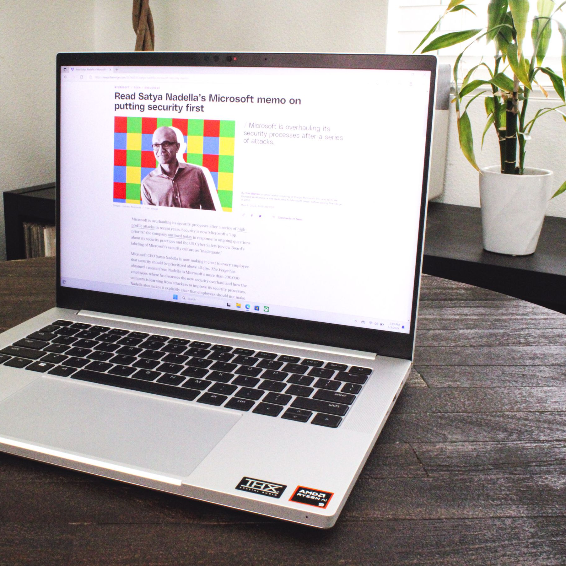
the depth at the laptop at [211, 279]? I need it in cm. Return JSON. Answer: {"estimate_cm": 74.3}
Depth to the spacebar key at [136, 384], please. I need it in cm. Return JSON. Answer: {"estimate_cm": 65.2}
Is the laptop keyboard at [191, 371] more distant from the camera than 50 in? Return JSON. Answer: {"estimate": false}
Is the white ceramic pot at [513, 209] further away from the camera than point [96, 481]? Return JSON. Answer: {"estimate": true}
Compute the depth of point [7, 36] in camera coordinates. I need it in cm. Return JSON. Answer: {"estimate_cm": 150.2}
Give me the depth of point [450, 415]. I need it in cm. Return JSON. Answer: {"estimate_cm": 63.7}
